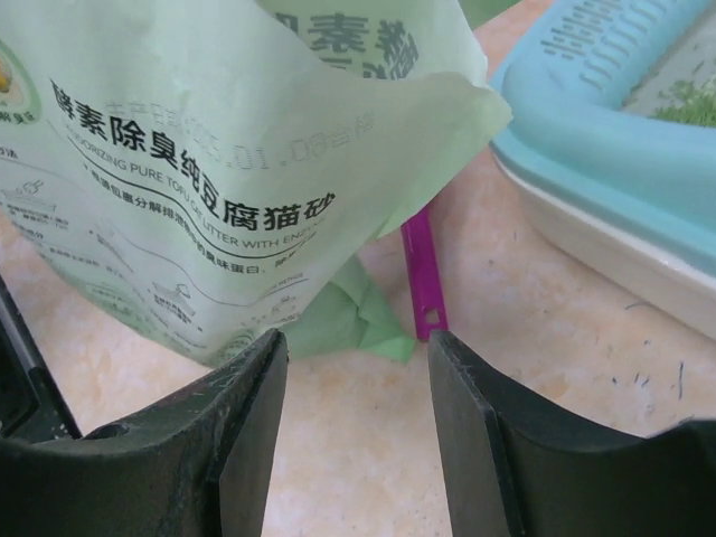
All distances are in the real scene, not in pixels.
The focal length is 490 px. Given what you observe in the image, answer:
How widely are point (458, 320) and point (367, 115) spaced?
0.250m

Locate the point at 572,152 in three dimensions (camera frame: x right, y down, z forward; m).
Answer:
(0.122, -0.066, 0.272)

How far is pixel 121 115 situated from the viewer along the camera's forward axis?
0.156m

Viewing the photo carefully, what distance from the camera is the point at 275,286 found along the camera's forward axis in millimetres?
194

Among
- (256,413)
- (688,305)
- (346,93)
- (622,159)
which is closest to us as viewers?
(256,413)

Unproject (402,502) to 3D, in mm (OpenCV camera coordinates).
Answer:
(29, 151, 310)

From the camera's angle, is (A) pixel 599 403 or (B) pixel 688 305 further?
(A) pixel 599 403

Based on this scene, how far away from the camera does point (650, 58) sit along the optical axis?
32.1 centimetres

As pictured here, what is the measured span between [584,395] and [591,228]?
112 millimetres

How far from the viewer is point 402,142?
154 mm

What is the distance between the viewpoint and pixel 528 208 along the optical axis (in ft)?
1.157

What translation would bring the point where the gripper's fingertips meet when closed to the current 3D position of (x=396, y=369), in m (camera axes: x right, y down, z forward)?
(0.028, 0.053, 0.209)

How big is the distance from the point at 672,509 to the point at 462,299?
0.338 m

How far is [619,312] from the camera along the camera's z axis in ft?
1.084

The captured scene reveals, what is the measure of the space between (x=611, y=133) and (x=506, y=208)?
0.494 feet

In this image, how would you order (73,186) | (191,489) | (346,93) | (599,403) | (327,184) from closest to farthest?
(191,489), (346,93), (327,184), (73,186), (599,403)

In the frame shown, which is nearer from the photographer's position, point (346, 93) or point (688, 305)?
point (346, 93)

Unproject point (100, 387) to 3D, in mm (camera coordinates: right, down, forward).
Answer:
(-227, 105, 429)

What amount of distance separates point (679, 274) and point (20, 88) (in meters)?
0.302

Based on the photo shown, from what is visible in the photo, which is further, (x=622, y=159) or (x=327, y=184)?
(x=622, y=159)

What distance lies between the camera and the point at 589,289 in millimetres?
346

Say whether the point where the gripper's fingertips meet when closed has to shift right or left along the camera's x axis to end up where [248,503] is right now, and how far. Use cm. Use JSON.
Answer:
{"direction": "left", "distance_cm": 2.4}

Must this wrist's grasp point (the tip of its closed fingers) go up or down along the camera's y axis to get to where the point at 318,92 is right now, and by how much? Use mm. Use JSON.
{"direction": "up", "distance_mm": 69}

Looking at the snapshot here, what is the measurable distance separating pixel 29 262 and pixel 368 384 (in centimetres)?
43.2

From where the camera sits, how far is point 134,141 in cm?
16.2

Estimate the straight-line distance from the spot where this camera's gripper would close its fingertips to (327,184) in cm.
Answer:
5.0

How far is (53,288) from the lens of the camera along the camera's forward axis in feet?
1.692
